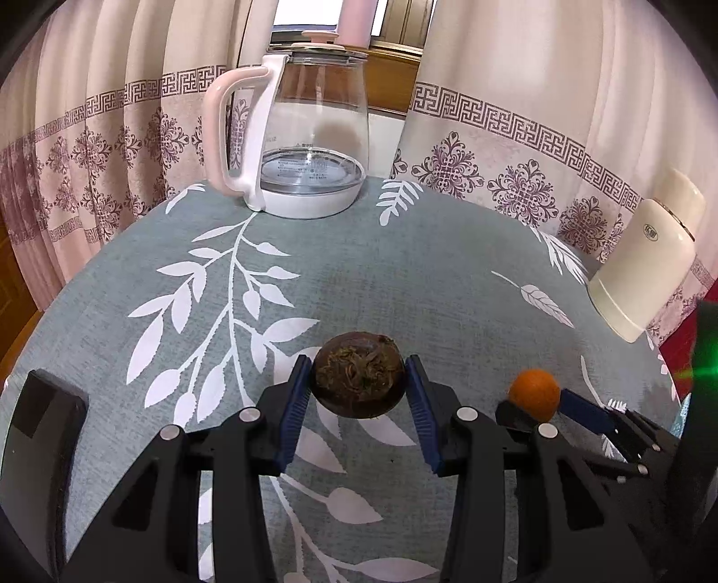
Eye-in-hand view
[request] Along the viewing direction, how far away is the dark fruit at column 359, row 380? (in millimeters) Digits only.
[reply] 106
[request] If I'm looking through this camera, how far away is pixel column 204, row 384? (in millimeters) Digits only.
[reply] 137
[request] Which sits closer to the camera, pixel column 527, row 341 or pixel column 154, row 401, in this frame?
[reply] pixel column 154, row 401
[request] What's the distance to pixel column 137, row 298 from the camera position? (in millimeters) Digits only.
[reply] 161
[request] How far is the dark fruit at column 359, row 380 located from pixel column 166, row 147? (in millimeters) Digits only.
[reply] 576
